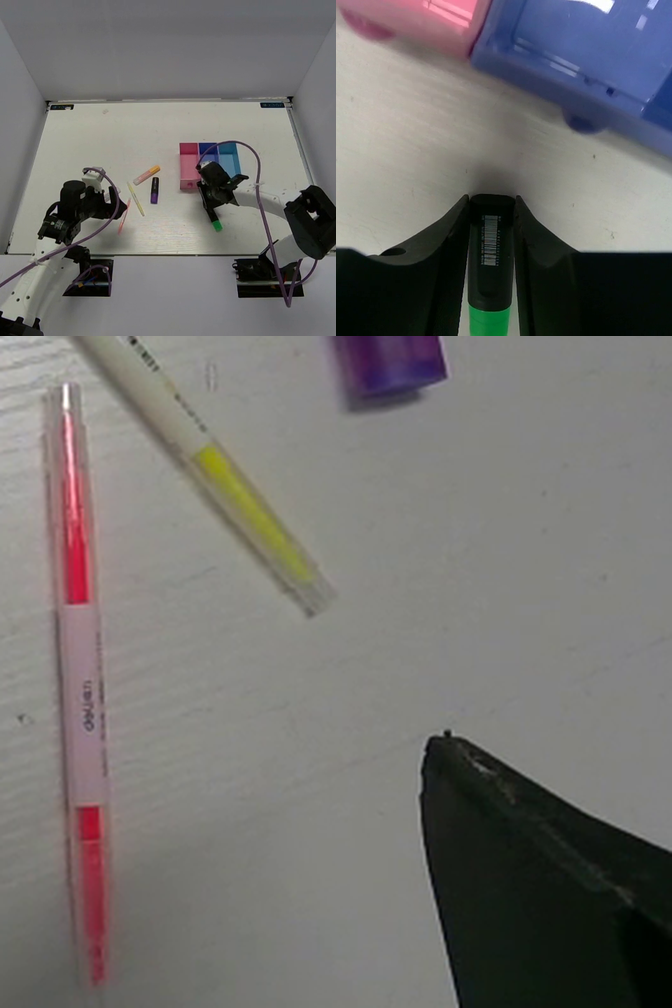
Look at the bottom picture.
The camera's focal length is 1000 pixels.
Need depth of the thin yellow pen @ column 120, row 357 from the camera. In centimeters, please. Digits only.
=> 23.4
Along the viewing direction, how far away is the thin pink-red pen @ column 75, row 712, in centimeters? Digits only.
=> 23.3
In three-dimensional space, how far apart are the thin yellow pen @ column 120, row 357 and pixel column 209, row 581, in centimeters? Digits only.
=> 5.9
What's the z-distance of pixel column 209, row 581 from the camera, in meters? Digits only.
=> 0.252
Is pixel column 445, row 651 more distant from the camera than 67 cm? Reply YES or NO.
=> NO
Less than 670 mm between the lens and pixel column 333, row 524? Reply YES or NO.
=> YES
